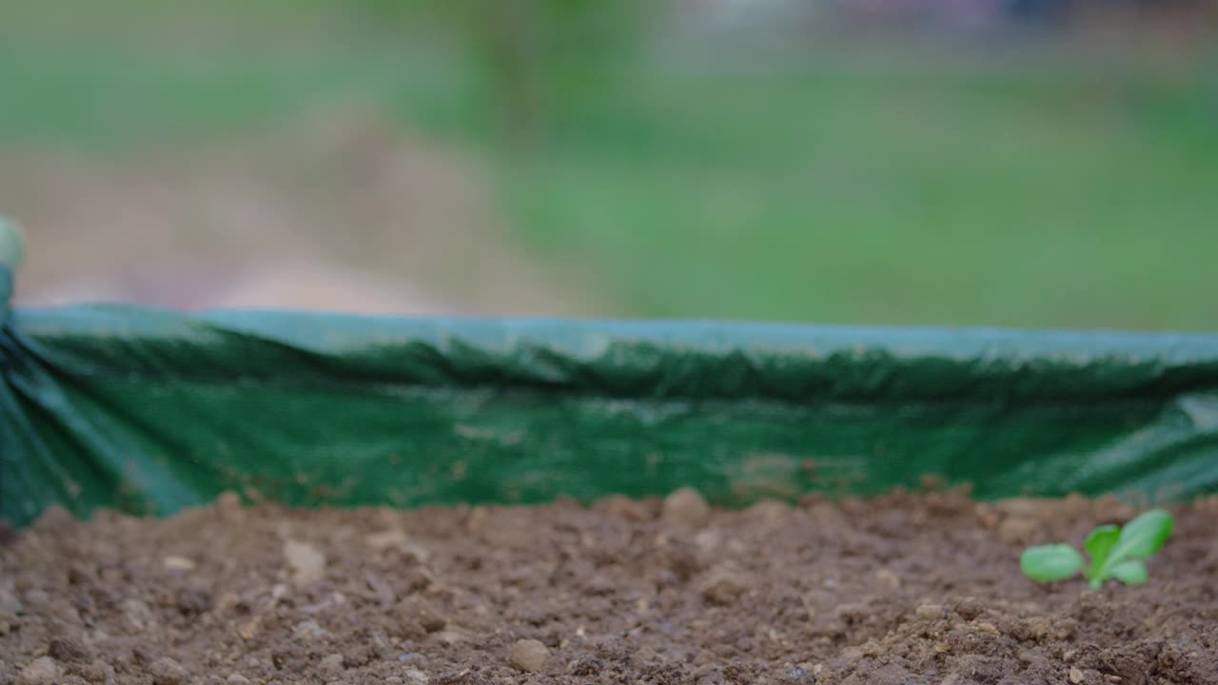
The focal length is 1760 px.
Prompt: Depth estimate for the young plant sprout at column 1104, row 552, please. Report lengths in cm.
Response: 69.4

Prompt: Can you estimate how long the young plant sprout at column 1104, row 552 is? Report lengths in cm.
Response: 6.0

